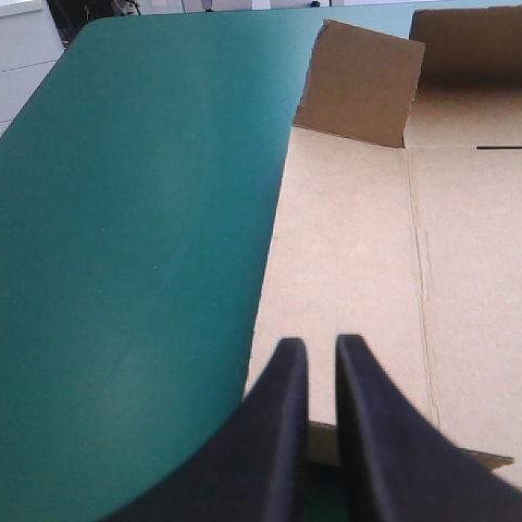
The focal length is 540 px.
Lining my fingers up with the box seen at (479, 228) takes a sideways move of 0.116 meters right.
The fingertips would come level with the box after a forward move of 0.256 meters.
